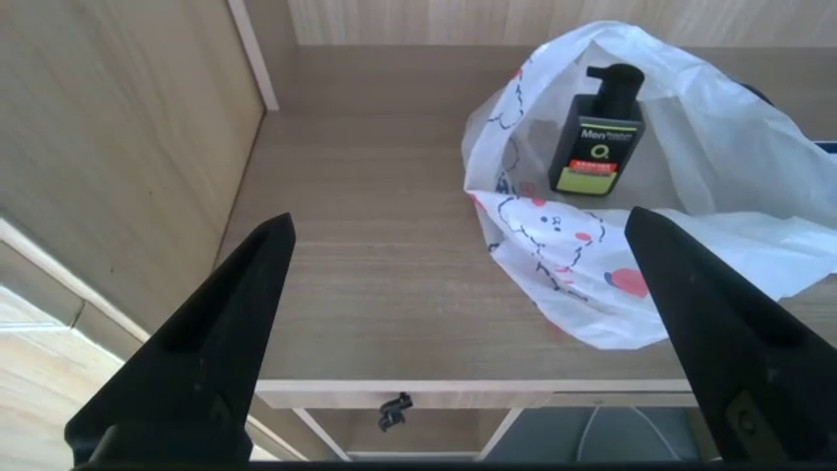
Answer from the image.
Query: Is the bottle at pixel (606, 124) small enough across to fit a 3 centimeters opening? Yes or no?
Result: No.
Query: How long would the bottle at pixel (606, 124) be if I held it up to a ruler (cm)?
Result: 13.3 centimeters.
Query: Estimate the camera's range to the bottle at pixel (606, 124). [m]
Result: 0.380 meters.
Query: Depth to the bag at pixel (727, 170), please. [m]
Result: 0.416 meters.
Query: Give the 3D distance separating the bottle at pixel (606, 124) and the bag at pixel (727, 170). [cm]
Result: 14.3 centimeters.
